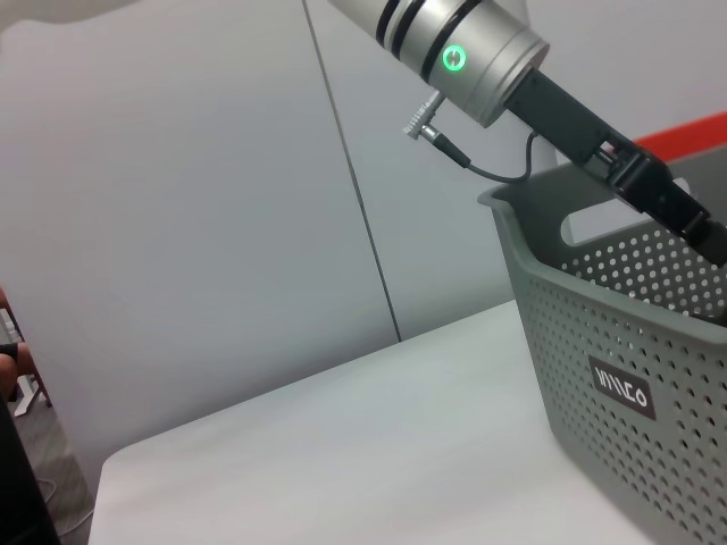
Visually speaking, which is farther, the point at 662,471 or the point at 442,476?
the point at 442,476

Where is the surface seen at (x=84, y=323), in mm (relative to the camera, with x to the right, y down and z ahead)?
(-333, 57, 806)

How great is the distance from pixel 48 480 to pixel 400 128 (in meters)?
2.055

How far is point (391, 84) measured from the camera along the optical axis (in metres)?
0.824

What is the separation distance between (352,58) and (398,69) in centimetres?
5.6

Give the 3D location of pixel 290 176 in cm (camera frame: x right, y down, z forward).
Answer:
(-9.7, -11.7, 82.4)

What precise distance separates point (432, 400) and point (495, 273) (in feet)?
0.923

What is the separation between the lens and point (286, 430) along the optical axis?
27.82 inches

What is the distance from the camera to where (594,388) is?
408 millimetres

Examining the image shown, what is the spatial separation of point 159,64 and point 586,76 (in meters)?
0.477

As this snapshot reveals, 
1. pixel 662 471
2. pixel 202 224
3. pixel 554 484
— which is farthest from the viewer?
pixel 202 224

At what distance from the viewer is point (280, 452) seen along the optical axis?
666mm

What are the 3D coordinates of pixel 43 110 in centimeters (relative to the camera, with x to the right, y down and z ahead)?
(-35.5, -17.8, 75.4)

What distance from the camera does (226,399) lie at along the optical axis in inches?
33.65

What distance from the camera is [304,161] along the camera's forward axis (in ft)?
2.706

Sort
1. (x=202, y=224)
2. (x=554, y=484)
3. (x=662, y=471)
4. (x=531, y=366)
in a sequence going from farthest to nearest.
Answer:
(x=202, y=224)
(x=531, y=366)
(x=554, y=484)
(x=662, y=471)

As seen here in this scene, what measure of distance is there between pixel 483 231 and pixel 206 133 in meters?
0.362

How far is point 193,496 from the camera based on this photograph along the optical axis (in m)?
0.635

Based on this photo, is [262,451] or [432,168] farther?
[432,168]

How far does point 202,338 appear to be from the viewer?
83.7 centimetres

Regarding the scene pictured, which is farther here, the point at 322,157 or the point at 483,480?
the point at 322,157

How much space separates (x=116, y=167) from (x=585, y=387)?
581 millimetres

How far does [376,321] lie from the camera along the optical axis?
0.885m
